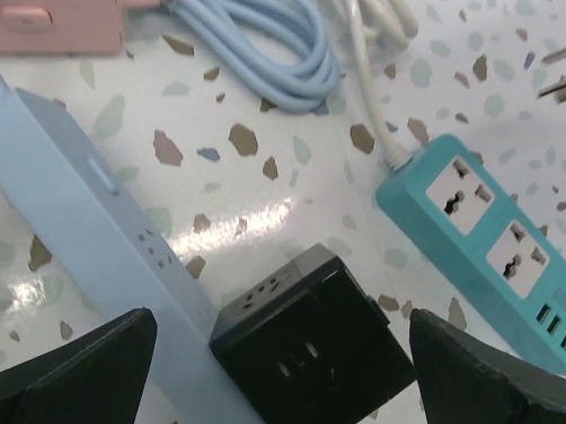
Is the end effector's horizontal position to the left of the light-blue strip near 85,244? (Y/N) N
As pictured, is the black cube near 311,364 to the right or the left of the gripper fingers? Right
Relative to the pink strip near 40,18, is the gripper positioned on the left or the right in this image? Right
